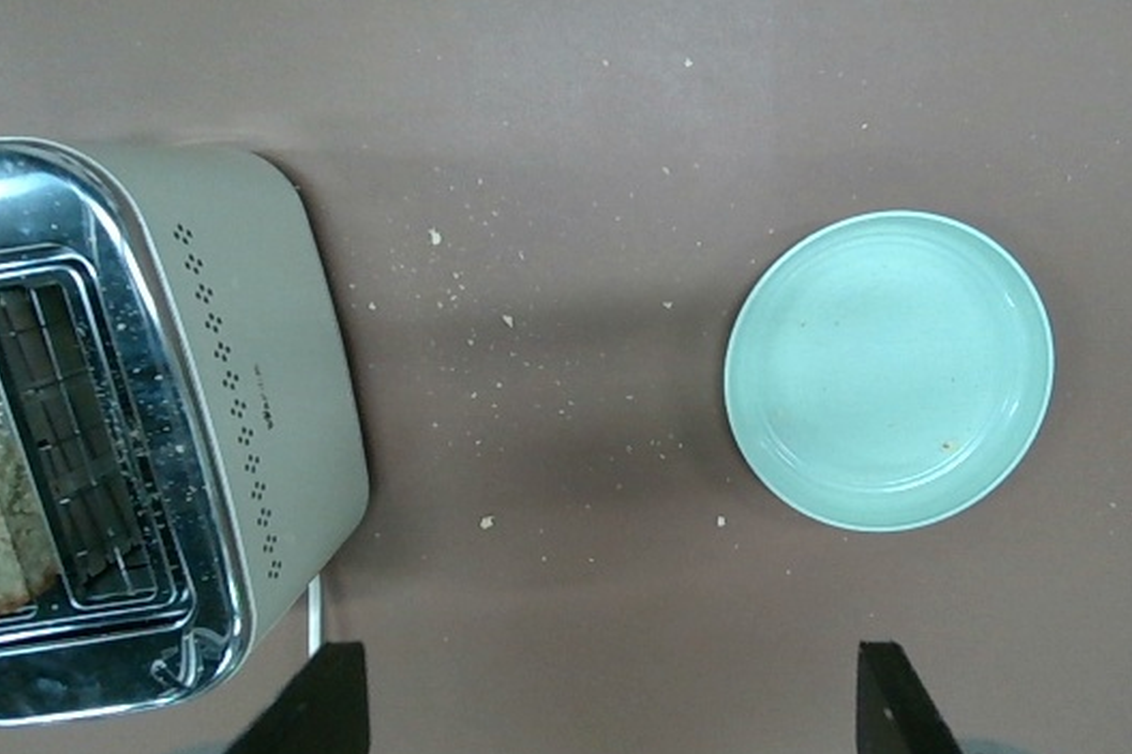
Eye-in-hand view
Question: Quick check: width of the plate at 890,356?
Answer: Approx. 199 mm.

Question: Which is nearer in depth, the bread at 13,551 or the plate at 890,356?
Answer: The bread.

